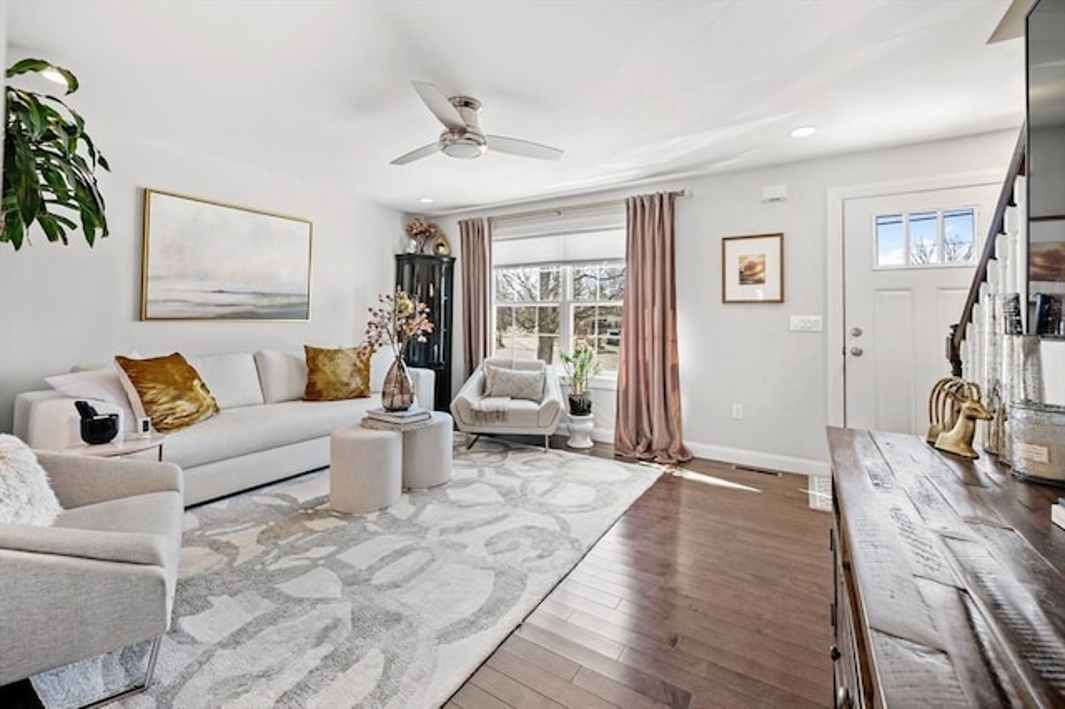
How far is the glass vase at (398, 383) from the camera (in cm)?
305.3
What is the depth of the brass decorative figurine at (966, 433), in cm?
132.0
